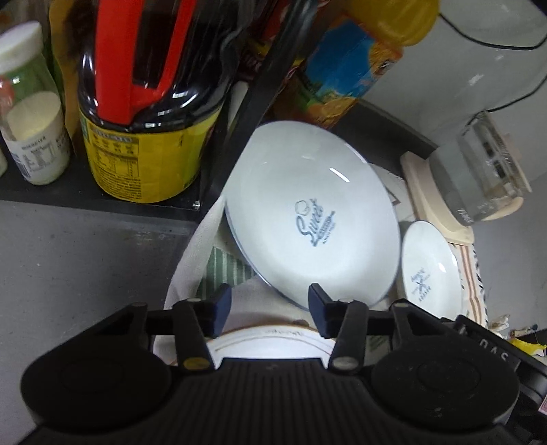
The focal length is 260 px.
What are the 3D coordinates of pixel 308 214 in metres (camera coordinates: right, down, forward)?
(0.037, -0.014, 0.252)

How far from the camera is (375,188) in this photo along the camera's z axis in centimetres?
27.4

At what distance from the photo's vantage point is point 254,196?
23.1cm

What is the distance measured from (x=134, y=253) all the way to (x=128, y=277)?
0.063 ft

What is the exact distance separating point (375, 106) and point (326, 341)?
35.1cm

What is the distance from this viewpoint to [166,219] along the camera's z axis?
196mm

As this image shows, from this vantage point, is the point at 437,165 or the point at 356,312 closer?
the point at 356,312

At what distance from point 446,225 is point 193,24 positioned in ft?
1.38

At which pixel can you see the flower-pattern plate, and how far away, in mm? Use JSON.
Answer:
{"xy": [269, 346], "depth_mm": 169}

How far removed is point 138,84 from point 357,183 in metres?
0.24

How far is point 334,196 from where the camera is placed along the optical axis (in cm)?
27.3

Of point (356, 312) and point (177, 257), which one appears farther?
point (177, 257)

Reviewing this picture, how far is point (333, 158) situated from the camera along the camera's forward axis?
26.9cm

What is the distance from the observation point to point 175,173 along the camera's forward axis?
0.15 metres

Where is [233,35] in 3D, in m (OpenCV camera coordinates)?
(-0.017, -0.090, 0.093)

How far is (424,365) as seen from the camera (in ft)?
0.17

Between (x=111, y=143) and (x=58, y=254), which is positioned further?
(x=58, y=254)

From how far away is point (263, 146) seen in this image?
8.88 inches
